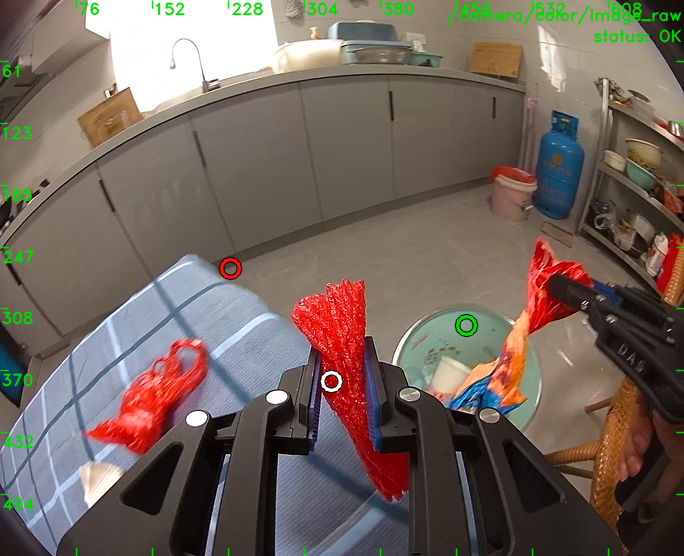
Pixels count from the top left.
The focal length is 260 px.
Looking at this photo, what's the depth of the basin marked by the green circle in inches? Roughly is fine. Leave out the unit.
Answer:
15
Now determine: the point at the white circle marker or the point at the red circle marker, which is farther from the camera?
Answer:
point at the red circle marker
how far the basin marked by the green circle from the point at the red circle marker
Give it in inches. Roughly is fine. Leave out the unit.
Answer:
42
